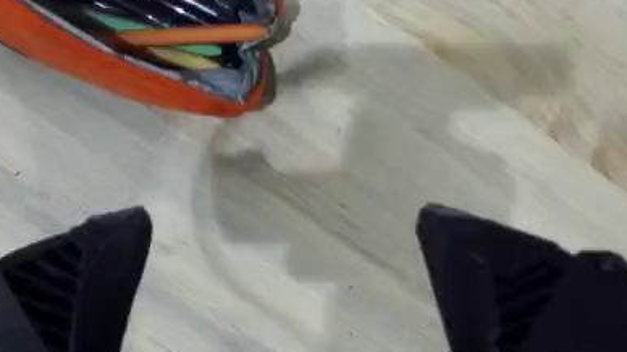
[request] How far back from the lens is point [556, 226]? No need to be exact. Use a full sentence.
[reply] The distance between the camera and point [556, 226] comes out to 40 cm.
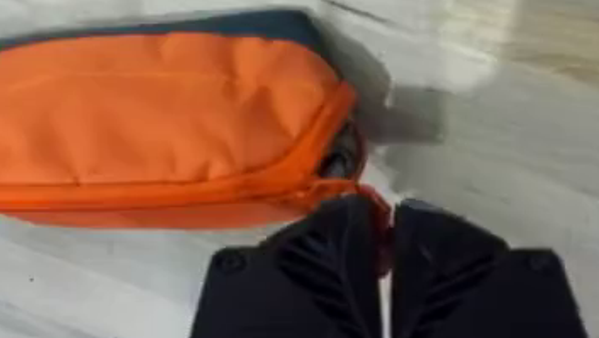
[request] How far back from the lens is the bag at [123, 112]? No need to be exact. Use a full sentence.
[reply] The distance between the camera and the bag at [123, 112] comes out to 23 cm.
